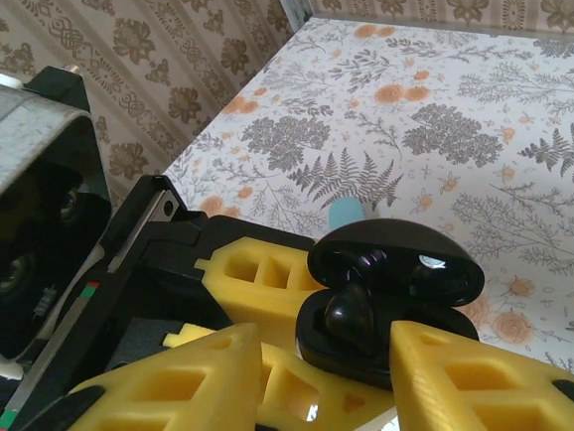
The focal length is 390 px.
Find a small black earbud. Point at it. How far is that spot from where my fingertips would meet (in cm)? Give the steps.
Where the fingertips would meet: pixel (325, 340), depth ~ 9.3 cm
Small black earbud: pixel (350, 314), depth ~ 8.9 cm
Ahead = object depth - fingertip depth = 8.9 - 9.3 = -0.4 cm
Right of the fingertips ~ 0.6 cm
Down from the fingertips ~ -0.7 cm
Straight-line distance = sqrt(ahead**2 + right**2 + down**2) = sqrt((-0.4)**2 + 0.6**2 + (-0.7)**2) = 1.0 cm
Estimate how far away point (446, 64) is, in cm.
56.3
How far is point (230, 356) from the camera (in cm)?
7.4
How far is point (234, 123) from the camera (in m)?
0.653
